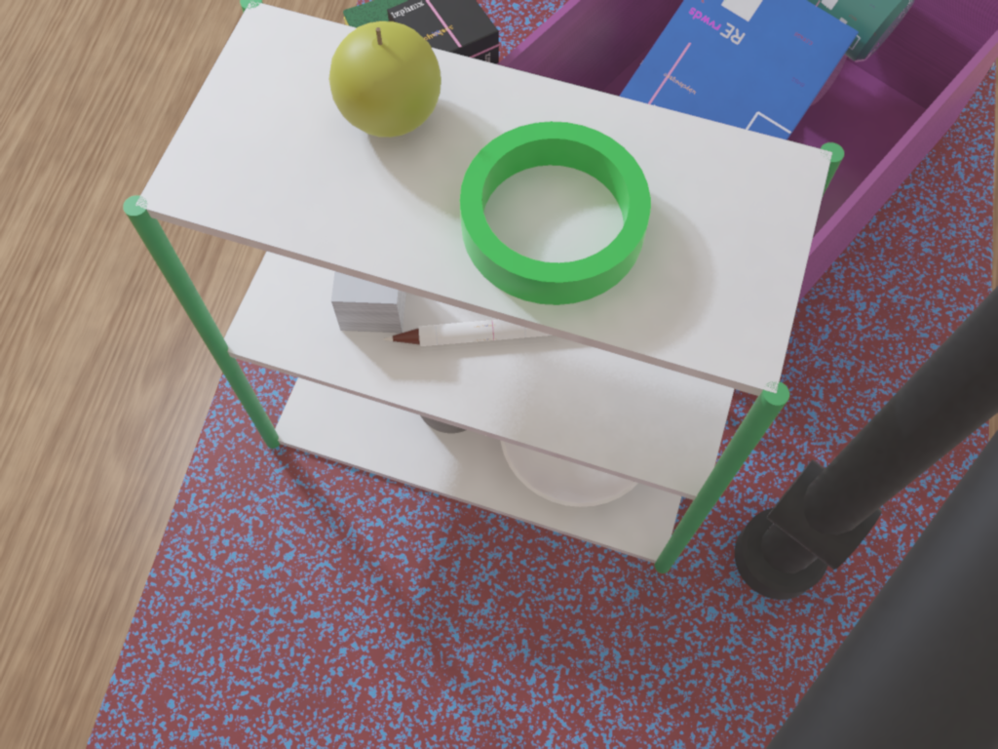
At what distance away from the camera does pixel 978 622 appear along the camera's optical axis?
22.2 cm

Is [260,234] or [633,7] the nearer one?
[260,234]

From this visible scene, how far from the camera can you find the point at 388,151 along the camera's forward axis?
55.4 centimetres

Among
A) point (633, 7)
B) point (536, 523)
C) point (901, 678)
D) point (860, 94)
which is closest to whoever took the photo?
point (901, 678)

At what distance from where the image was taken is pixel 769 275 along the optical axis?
0.523 meters

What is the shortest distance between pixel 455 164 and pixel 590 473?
0.375 meters

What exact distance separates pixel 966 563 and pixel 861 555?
25.61 inches

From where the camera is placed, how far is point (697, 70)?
86.4 cm

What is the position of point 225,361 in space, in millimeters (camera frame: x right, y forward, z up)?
(-194, 709, 9)

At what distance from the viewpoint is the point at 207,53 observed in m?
1.865

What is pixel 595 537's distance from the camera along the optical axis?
0.833 m

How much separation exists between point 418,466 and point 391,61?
421 millimetres

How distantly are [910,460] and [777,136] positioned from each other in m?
0.399

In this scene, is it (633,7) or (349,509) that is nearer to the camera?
(349,509)

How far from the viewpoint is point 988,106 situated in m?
1.028

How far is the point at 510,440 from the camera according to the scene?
26.76 inches

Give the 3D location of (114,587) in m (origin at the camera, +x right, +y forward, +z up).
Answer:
(-0.562, 1.458, -0.311)
